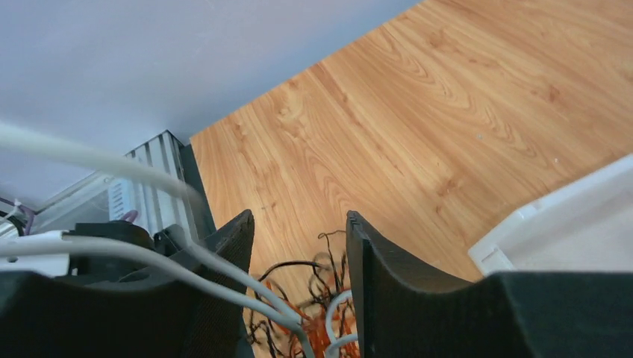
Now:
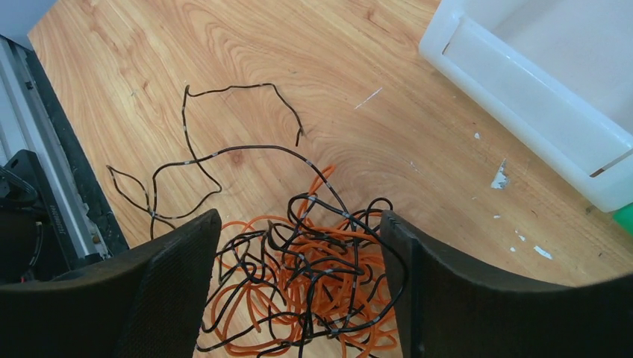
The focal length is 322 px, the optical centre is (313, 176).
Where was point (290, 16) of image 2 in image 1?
[385, 191]
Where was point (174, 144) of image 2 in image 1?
[289, 255]
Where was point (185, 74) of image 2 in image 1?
[305, 207]
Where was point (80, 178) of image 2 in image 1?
hidden
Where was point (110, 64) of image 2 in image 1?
[249, 180]
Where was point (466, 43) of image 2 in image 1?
[496, 263]
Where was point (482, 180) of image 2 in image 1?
hidden
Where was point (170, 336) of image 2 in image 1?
on the gripper
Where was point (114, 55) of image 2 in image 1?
[253, 175]
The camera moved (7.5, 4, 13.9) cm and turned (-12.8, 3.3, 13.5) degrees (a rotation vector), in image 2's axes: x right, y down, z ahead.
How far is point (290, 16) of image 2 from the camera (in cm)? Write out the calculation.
Same point in image 1: (385, 191)
Lens distortion: small
Corrected for the turn = (385, 191) rotated by (12.8, -3.3, -13.5) degrees = (360, 104)
Disparity in y = 104 − 16 = 88 px
Pixels from centre = 104 − 176 = -72 px
Depth = (focal length × move down − pixels from centre × move ahead) ÷ disparity = (322 × 4 − (-72) × 13.9) ÷ 88 = (1288 − (-1000.8)) ÷ 88 = 2288.8 ÷ 88 = 26.0 cm
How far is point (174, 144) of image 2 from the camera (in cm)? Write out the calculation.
Same point in image 1: (289, 255)
Lens distortion: small
Corrected for the turn = (289, 255) rotated by (12.8, -3.3, -13.5) degrees = (282, 188)
Disparity in x = 282 − 174 = 108 px
Pixels from centre = 282 − 313 = -31 px
Depth = (focal length × move right − pixels from centre × move ahead) ÷ disparity = (322 × 7.5 − (-31) × 13.9) ÷ 108 = (2415 − (-430.9)) ÷ 108 = 2845.9 ÷ 108 = 26.4 cm
